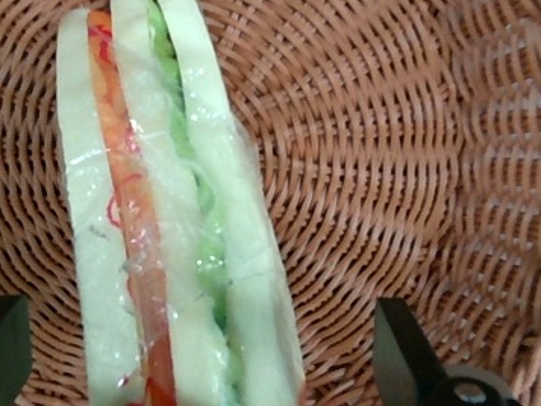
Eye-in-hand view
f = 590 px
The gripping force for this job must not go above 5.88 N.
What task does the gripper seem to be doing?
Picking up or placing a wrapped sandwich
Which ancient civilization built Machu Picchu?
The Inca
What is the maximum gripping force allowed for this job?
The maximum gripping force allowed is 5.88 N.
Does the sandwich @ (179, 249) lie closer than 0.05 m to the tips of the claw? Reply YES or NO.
YES
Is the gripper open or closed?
It is open
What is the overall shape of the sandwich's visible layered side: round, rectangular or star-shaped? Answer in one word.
Rectangular
